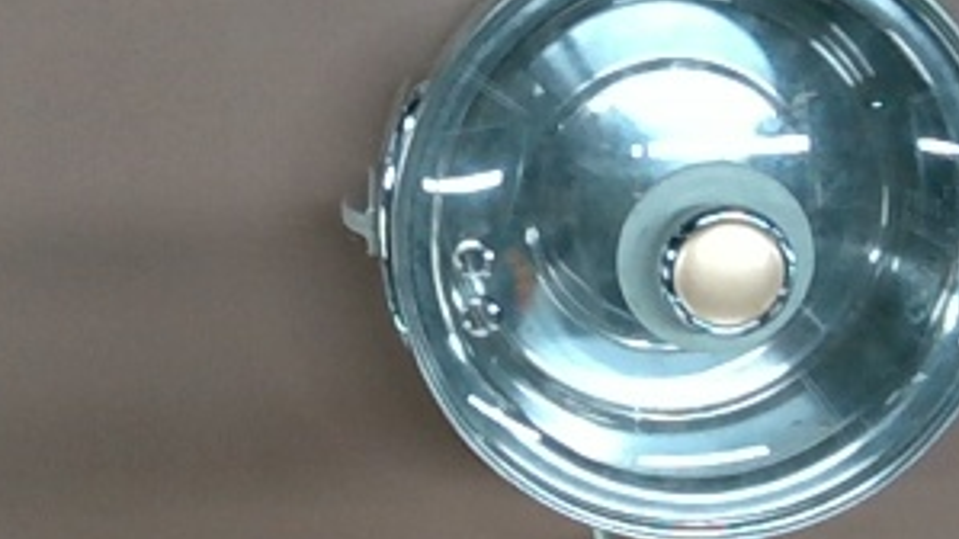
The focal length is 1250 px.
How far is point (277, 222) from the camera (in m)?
0.608
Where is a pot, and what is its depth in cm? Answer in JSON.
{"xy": [694, 216], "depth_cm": 43.2}
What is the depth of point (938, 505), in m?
0.629
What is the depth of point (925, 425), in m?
0.501
